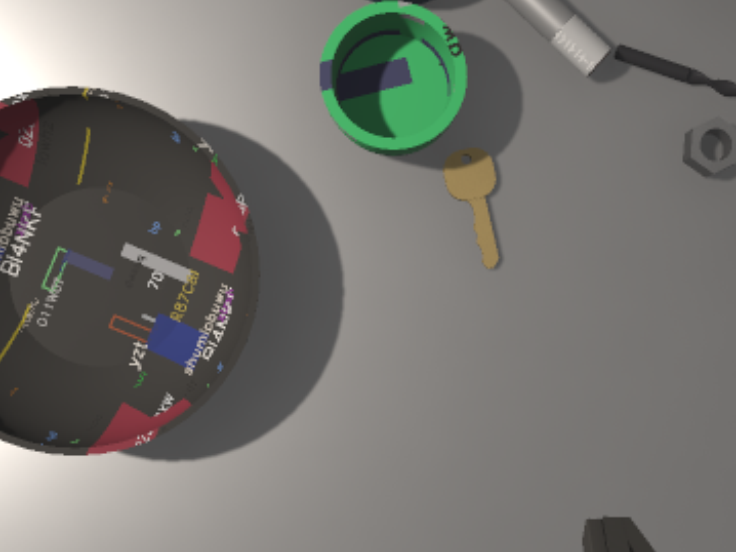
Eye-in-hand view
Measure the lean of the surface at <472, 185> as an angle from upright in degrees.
89

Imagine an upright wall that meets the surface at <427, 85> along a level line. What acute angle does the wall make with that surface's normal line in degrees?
0

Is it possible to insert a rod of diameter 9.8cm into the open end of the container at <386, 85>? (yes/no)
no

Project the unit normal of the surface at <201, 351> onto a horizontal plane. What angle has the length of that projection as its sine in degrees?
38

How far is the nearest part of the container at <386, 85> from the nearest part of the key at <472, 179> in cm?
0.8

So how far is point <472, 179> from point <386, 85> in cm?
4.9

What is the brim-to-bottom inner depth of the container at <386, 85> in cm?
2.1

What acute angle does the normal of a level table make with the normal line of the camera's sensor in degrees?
4

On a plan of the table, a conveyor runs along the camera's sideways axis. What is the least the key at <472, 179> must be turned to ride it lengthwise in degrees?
77

